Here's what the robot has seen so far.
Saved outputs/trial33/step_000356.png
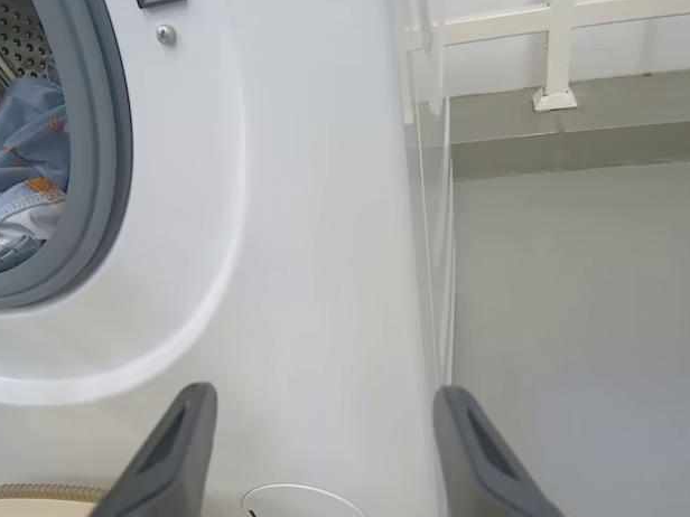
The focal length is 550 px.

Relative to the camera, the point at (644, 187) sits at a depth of 87 centimeters.
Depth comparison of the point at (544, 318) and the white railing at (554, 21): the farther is the white railing at (554, 21).
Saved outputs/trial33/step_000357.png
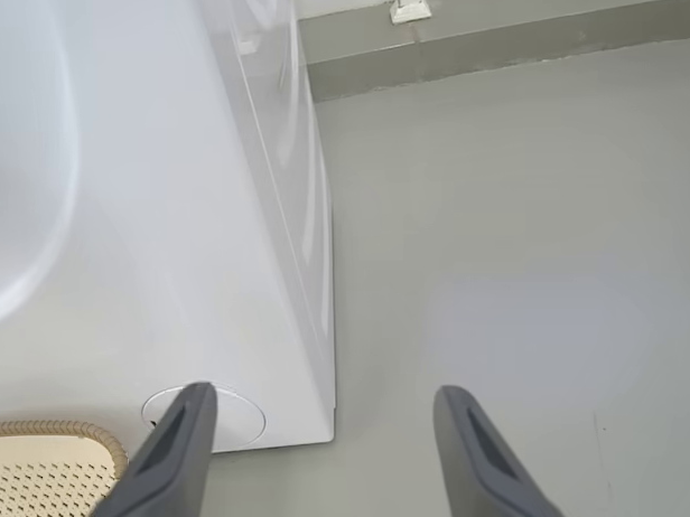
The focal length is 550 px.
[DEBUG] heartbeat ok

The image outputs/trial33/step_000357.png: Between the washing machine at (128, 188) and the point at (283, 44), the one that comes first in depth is the washing machine at (128, 188).
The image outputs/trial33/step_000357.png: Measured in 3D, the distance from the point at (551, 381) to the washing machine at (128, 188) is 42 centimeters.
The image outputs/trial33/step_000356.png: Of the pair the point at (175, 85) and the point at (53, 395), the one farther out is the point at (53, 395).
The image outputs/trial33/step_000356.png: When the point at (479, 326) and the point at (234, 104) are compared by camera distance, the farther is the point at (479, 326).
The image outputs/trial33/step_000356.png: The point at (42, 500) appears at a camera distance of 41 centimeters.
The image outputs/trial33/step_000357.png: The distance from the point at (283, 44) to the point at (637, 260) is 44 centimeters.
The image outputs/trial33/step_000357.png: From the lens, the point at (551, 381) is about 52 centimeters away.
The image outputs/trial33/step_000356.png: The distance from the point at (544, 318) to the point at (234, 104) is 53 centimeters.
